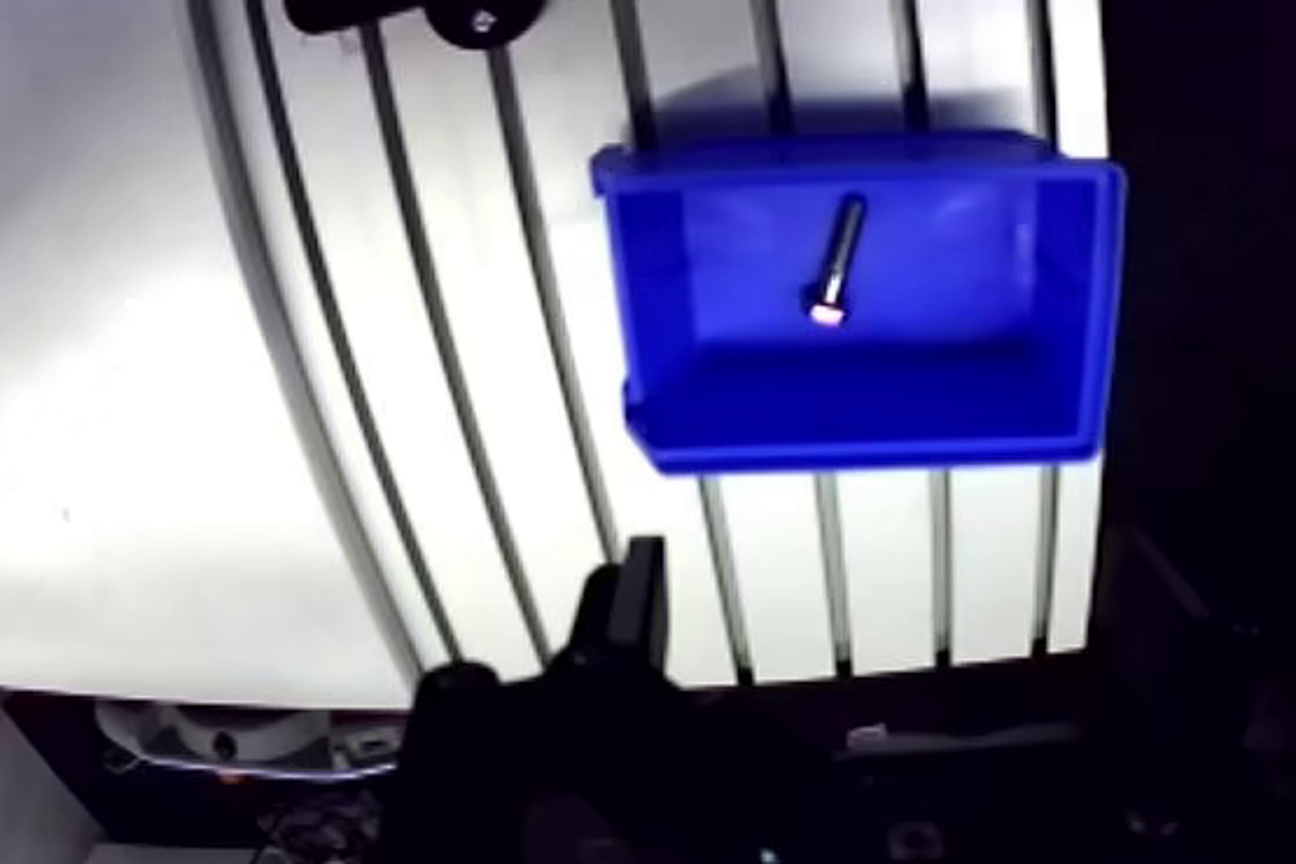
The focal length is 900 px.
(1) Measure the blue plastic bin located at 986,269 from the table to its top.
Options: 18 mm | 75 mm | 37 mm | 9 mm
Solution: 75 mm
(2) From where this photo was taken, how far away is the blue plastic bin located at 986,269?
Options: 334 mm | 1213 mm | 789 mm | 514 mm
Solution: 334 mm
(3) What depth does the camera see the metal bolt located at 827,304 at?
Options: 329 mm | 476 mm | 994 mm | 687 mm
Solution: 329 mm
